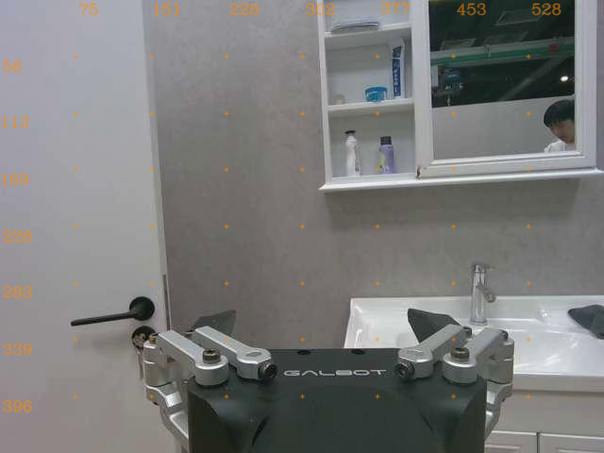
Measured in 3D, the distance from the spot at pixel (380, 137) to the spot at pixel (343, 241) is 0.08 meters.
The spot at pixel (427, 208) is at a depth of 0.26 meters.
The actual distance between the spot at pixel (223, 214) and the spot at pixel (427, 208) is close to 0.15 meters.
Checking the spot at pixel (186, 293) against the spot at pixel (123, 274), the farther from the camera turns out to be the spot at pixel (186, 293).
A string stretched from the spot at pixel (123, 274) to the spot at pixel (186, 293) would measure 0.09 meters.
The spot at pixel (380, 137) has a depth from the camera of 0.26 meters.
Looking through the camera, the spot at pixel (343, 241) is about 0.28 meters away.
